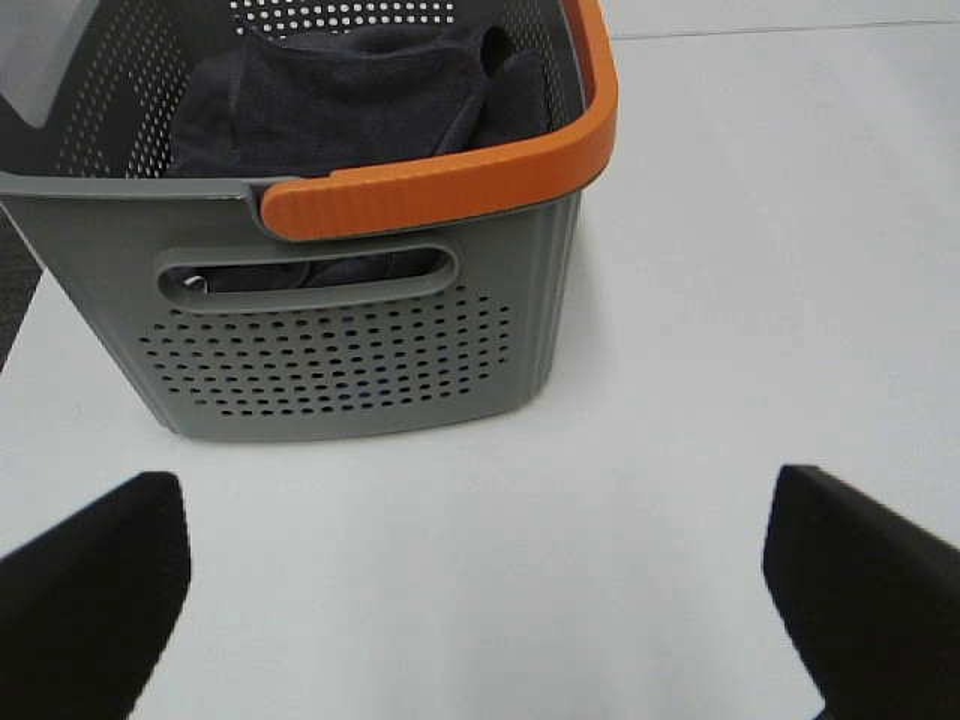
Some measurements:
The gripper stays where it is. In which sideways direction in the picture should the dark charcoal towel at x=353, y=98 be moved to line up with it?
Answer: right
Gripper fingertips to the grey perforated basket at x=362, y=353, straight line: at most 42 centimetres? (Y/N)
Answer: Y
In image coordinates, must the grey perforated basket at x=362, y=353 move up or down to reach the dark charcoal towel at x=353, y=98?
Answer: up
Would the fingertips go beyond being level with the dark charcoal towel at x=353, y=98 if the gripper moved 80 centimetres the way it points? (Y/N)
Answer: Y
